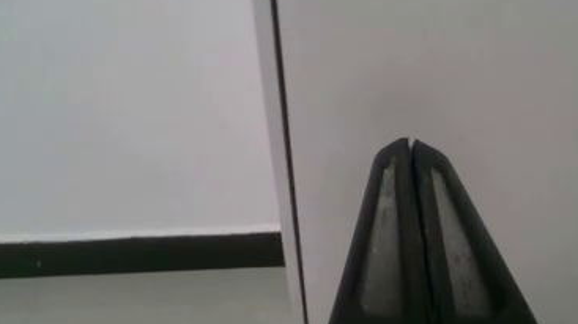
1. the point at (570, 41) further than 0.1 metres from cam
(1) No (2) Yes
2
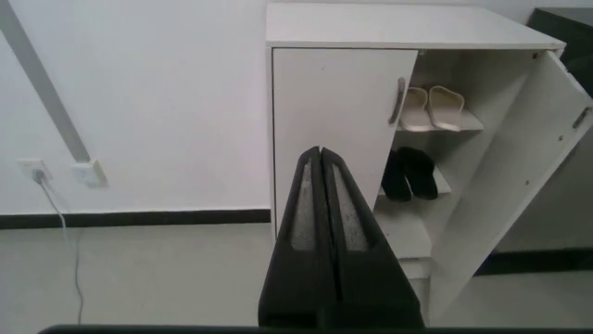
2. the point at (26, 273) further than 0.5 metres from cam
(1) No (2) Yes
2
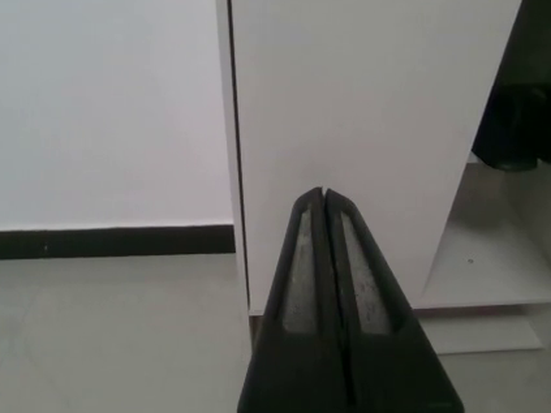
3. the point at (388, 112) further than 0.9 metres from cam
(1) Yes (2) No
2
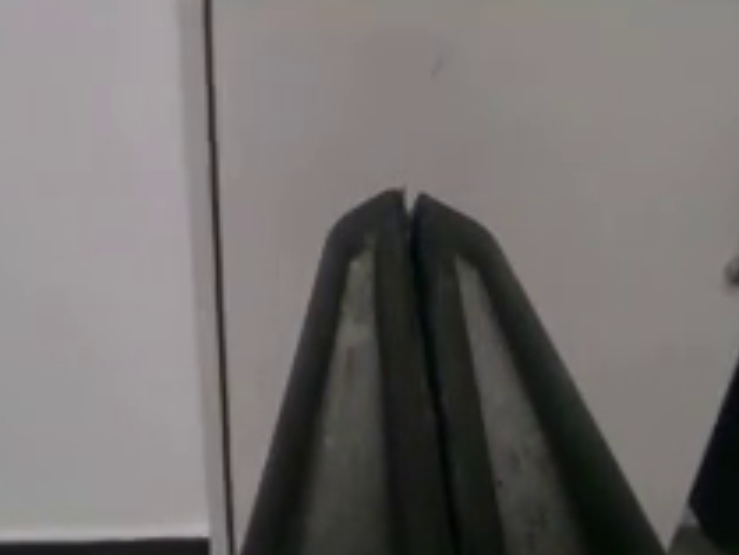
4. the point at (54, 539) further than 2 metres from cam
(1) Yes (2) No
2
